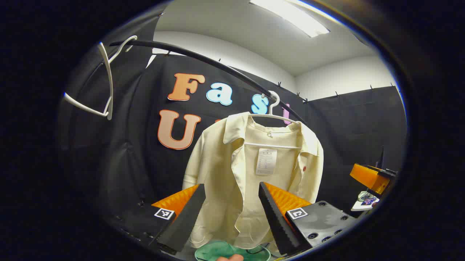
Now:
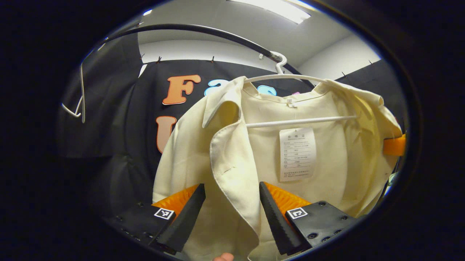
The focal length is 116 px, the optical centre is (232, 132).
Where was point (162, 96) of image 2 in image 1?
[168, 90]
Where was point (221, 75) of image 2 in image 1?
[224, 78]
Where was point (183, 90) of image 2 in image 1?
[187, 88]
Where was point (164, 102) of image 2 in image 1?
[169, 97]
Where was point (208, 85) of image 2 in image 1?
[211, 87]
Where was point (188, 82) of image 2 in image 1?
[193, 81]
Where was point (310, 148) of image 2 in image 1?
[273, 160]
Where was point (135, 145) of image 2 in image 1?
[135, 133]
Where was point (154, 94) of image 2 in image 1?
[160, 87]
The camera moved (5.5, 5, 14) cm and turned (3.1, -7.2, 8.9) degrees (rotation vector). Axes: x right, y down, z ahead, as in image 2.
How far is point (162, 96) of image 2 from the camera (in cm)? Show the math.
In image 1: (168, 90)
Lens distortion: too large to triangulate
Estimated depth: about 72.6 cm
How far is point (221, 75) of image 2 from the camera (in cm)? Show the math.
In image 1: (224, 78)
Lens distortion: too large to triangulate
Estimated depth: about 86.5 cm
